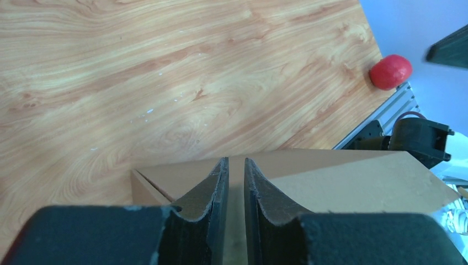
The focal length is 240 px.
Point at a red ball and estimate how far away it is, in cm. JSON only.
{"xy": [392, 70], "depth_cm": 51.6}
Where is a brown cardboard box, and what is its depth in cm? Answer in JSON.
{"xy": [336, 180], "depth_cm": 18.8}
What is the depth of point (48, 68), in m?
0.263
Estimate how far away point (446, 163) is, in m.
0.354
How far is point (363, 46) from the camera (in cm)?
57.0
